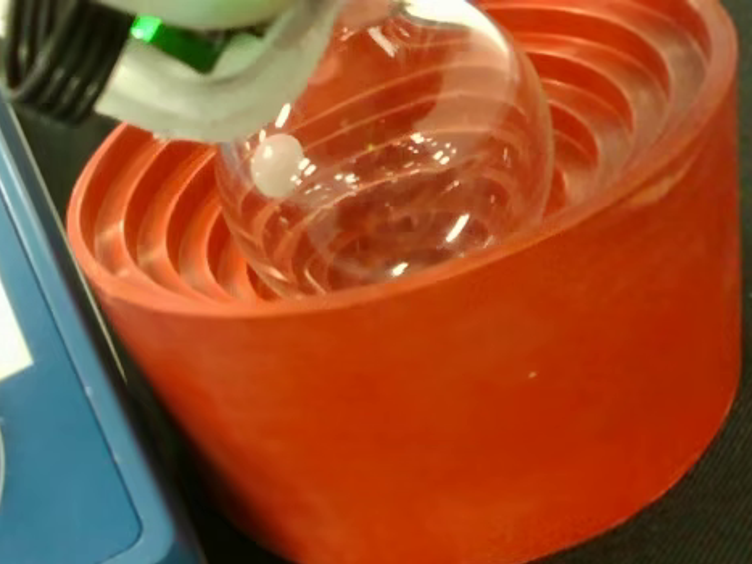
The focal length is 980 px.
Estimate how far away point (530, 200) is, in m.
0.139
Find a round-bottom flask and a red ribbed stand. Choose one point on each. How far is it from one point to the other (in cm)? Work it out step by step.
Round-bottom flask: at (385, 163), depth: about 13.9 cm
Red ribbed stand: at (466, 387), depth: about 11.4 cm
Gap in the image plane: about 3.2 cm
Depth gap = 13.9 - 11.4 = 2.5 cm
Straight-line distance = sqrt(gap in the image plane^2 + depth gap^2) = sqrt(3.2^2 + 2.5^2) = 4.1 cm
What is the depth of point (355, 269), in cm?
14.3
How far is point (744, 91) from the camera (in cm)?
20.2
